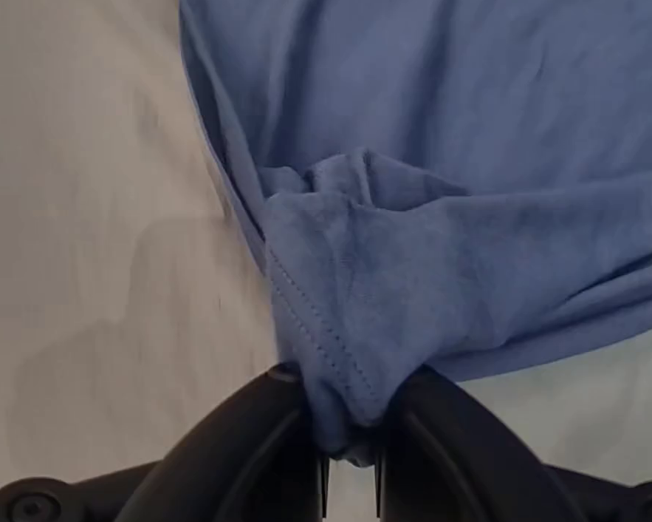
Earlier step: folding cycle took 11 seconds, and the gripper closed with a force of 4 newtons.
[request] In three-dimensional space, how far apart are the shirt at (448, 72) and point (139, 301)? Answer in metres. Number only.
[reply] 0.183
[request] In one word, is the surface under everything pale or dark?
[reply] Pale
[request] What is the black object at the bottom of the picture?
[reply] It is my gripper, with its two fingers closing together.
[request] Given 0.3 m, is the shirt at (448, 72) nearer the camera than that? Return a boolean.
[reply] true
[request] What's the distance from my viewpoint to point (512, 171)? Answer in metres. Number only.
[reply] 0.189
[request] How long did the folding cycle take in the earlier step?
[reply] 11 seconds
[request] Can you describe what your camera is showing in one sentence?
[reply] A black two-fingered gripper is pinching a stitched part of a blue cloth item, which lies on a pale surface.
